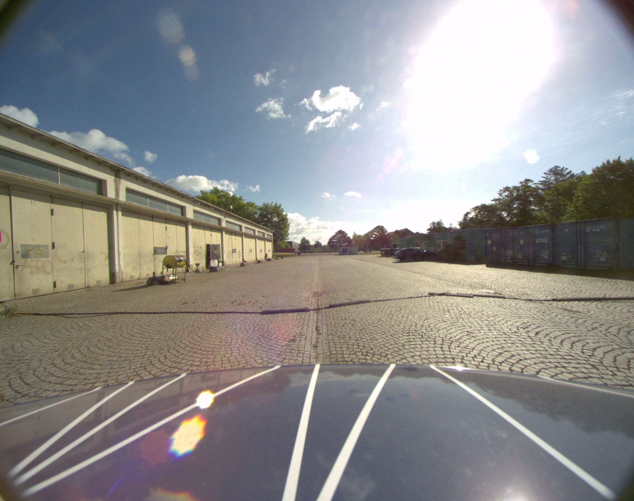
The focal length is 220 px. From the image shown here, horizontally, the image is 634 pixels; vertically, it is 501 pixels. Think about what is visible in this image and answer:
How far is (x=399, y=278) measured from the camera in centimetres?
1186

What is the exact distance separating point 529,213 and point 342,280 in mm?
48712

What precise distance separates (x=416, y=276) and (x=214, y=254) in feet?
54.7

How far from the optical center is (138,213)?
11.9 meters

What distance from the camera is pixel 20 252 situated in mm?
7283

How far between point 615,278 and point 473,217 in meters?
42.4

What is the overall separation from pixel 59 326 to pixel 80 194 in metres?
6.47

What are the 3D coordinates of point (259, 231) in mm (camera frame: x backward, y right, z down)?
(-36439, -9668, -3517)

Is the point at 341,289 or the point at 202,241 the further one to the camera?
the point at 202,241

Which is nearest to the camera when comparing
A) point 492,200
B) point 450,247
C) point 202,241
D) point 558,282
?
point 558,282

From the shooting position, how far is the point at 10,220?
706 cm

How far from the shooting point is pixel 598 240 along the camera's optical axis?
10.7m

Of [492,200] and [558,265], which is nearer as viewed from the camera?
[558,265]

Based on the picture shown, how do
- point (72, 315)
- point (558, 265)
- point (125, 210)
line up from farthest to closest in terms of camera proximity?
point (558, 265) → point (125, 210) → point (72, 315)

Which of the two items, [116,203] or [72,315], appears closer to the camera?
[72,315]

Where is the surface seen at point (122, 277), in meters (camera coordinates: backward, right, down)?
(-10.95, -9.63, 1.18)

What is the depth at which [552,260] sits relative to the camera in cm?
1280

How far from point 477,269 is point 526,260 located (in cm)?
326

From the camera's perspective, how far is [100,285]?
990 cm

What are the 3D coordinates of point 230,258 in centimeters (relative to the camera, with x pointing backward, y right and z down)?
(-2415, -957, 57)

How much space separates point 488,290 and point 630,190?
3832 cm

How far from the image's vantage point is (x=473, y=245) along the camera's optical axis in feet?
65.8

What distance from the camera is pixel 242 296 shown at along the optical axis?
8434mm
